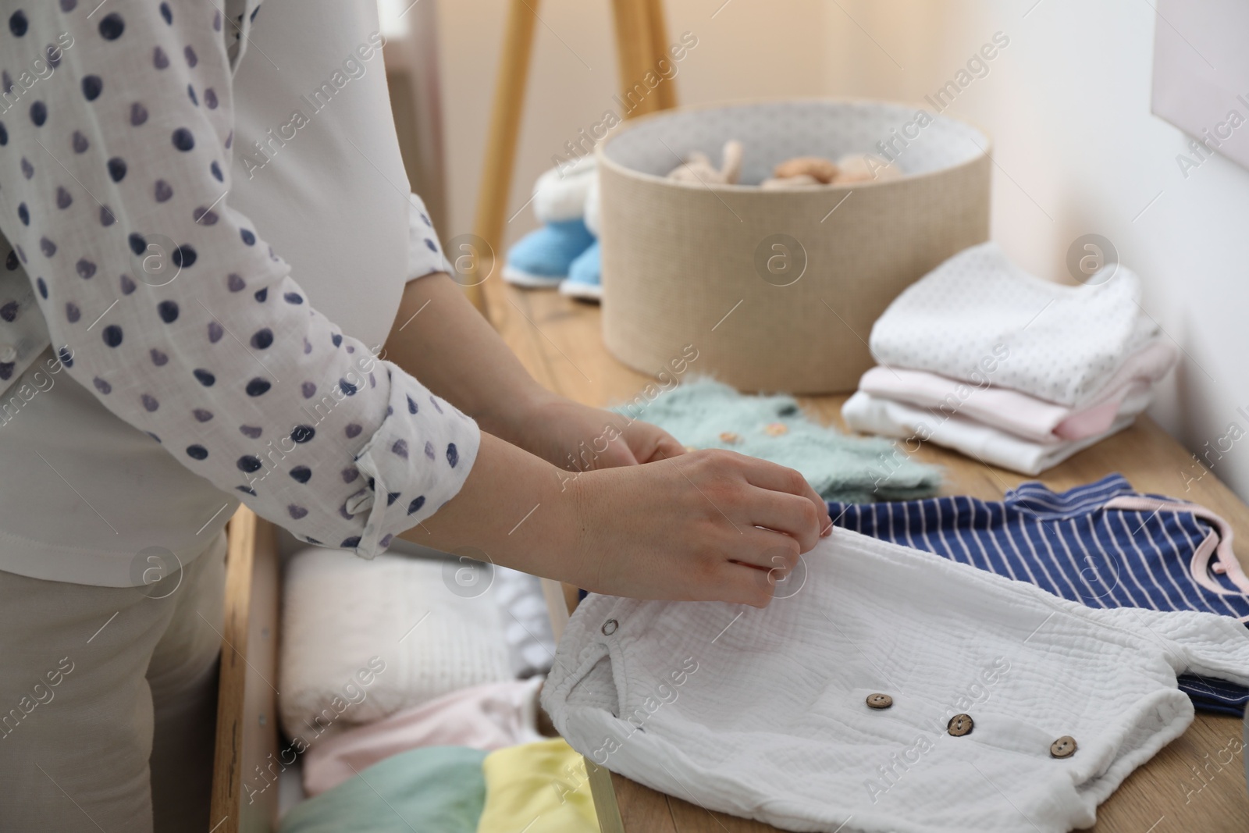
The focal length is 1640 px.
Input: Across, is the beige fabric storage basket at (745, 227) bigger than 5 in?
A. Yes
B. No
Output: A
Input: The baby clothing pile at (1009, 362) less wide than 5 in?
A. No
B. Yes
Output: A
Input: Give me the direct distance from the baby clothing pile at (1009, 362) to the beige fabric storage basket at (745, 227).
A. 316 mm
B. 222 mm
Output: B
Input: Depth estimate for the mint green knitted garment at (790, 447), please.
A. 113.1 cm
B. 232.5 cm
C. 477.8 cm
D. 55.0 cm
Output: A
